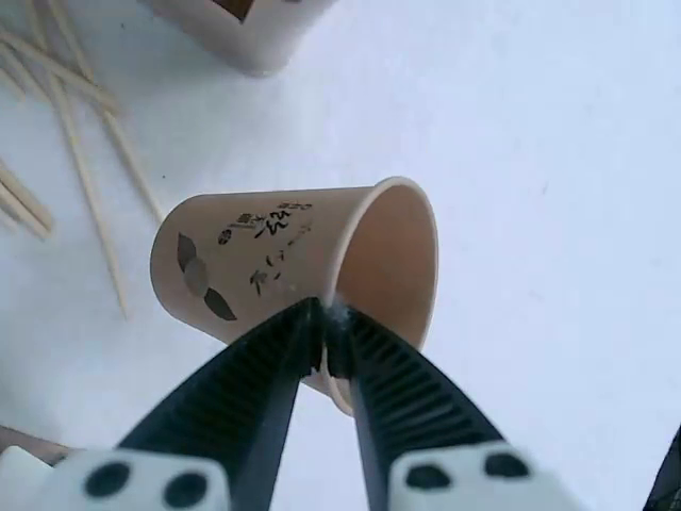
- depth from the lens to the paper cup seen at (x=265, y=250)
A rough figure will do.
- 6in
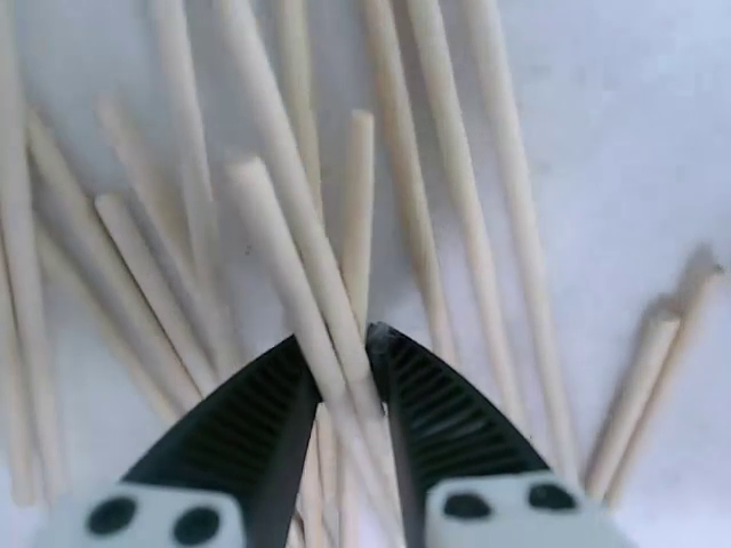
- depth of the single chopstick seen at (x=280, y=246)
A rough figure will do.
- 4in
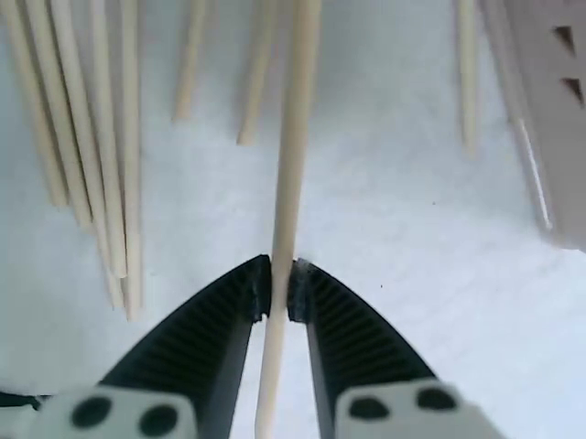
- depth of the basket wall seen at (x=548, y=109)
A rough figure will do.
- 6in
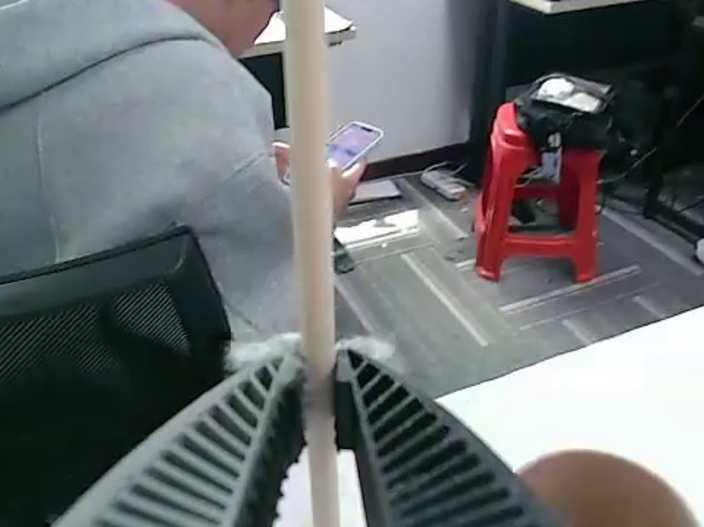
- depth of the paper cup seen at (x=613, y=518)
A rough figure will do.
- 12in
